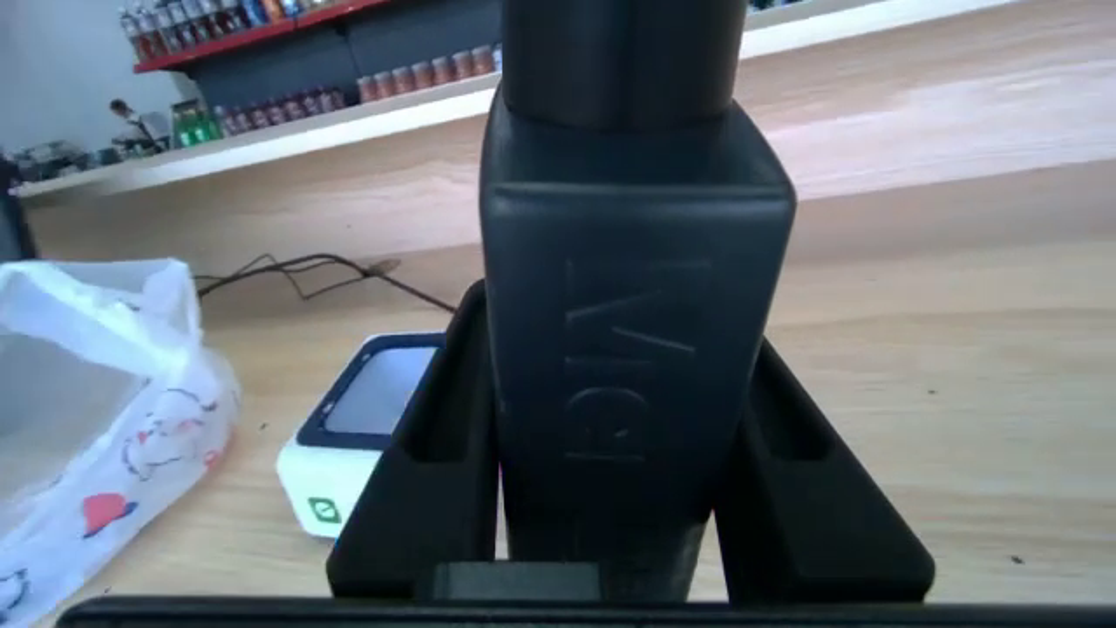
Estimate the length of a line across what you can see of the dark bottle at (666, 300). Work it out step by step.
Actual size ~ 3.3 cm
Opposite edges: (489, 300), (769, 300)
Size in pixels = 769 - 489 = 280 px
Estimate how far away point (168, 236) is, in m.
0.786
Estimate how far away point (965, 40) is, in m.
0.457
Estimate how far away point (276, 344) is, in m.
0.569
